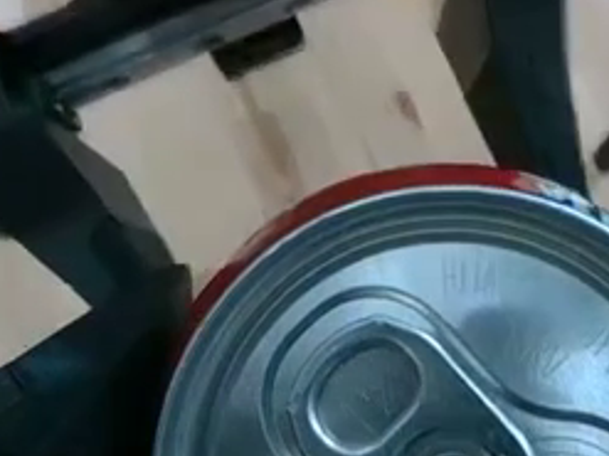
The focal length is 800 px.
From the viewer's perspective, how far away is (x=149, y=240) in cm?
15.6

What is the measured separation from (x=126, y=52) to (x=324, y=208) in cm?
8.6

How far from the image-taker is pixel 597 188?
372 mm

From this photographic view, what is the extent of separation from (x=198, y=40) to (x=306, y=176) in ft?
0.702

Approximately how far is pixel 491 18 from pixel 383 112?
243 millimetres

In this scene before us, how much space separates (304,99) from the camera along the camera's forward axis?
0.384 m

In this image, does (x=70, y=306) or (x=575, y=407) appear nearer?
(x=575, y=407)

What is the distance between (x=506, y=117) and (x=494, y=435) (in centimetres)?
8.8

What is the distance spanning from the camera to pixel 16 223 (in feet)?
0.467

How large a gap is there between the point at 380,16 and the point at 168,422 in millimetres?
352

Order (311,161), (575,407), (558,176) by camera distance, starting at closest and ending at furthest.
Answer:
(575,407) < (558,176) < (311,161)

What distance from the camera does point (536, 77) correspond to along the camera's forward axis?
0.142 meters

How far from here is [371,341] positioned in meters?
0.076

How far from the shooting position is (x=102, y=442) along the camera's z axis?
77 mm

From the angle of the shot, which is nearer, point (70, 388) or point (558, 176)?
point (70, 388)

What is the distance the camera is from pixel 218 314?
3.10 inches

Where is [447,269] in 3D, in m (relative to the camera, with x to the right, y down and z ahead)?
(0.014, 0.004, 0.077)

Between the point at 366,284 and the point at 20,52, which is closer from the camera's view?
the point at 366,284

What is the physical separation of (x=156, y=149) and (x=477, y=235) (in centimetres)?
30.8

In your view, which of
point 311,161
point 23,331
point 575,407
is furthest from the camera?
point 311,161

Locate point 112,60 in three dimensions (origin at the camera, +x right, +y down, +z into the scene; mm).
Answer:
(-36, -32, 153)

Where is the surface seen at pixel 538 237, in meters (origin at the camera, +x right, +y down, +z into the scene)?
(0.023, 0.001, 0.076)

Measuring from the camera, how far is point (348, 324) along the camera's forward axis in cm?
7.7
